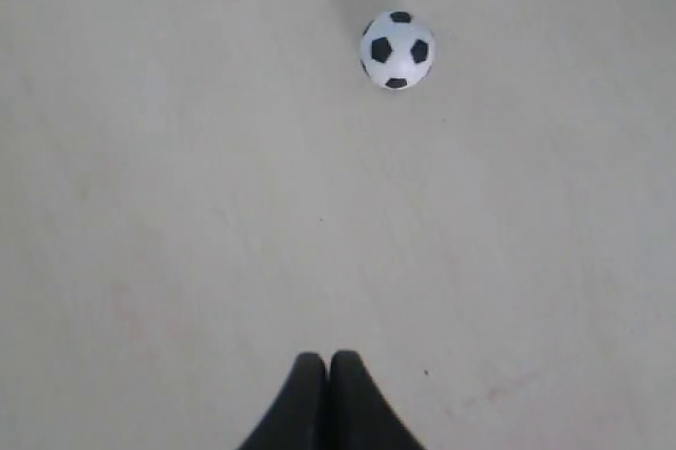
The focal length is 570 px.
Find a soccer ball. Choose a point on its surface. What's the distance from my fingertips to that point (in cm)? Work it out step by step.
Where the fingertips would meet: pixel (330, 393), depth ≈ 12.0 cm
Soccer ball: pixel (398, 45), depth ≈ 25.6 cm
Ahead = object depth - fingertip depth = 25.6 - 12.0 = 13.6 cm
Right of the fingertips ≈ 2.9 cm
Down from the fingertips ≈ -11.8 cm
Total distance = √(ahead² + right² + down²) = √(13.6² + 2.9² + (-11.8)²) = 18.2 cm
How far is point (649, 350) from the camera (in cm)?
28.1
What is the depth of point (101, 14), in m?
0.282
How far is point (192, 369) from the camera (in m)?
0.265
